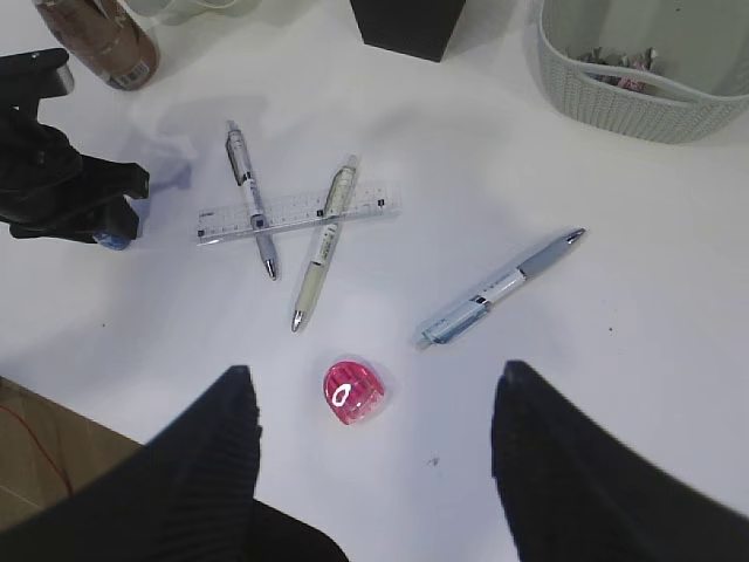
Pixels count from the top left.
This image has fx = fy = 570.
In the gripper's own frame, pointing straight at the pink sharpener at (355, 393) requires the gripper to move down.
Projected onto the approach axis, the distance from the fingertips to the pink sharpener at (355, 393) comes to 22.9cm.
